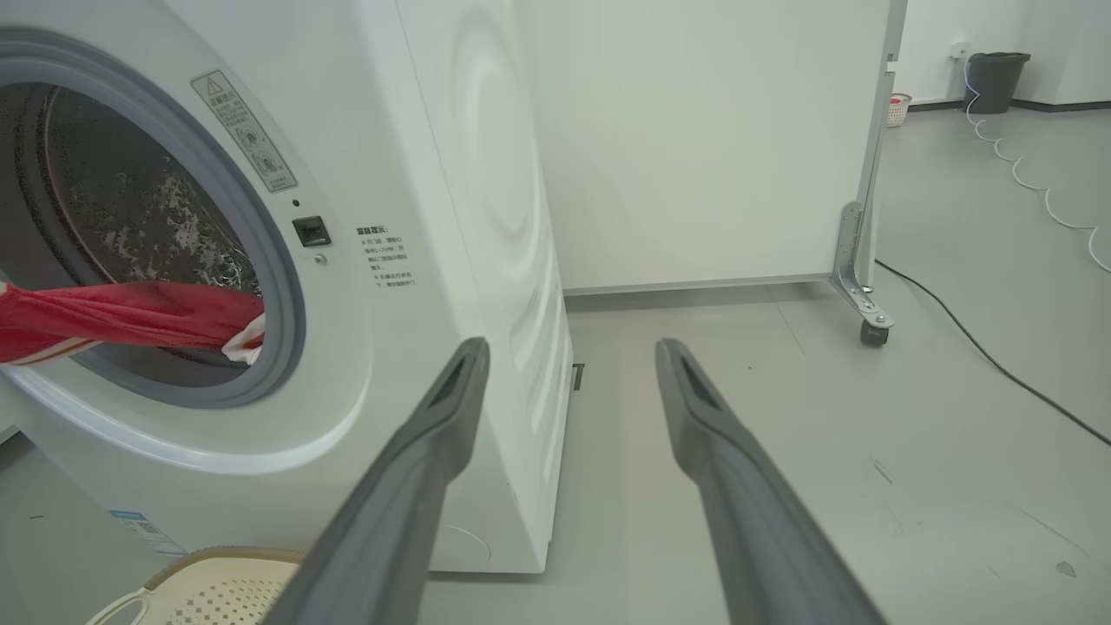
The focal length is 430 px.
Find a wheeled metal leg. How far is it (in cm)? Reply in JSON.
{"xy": [877, 322], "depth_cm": 75.0}
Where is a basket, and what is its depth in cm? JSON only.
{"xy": [218, 588], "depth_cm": 44.4}
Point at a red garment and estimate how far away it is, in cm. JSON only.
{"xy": [133, 313], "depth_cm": 36.1}
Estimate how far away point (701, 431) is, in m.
0.078
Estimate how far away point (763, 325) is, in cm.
86.9
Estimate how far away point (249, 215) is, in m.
0.286
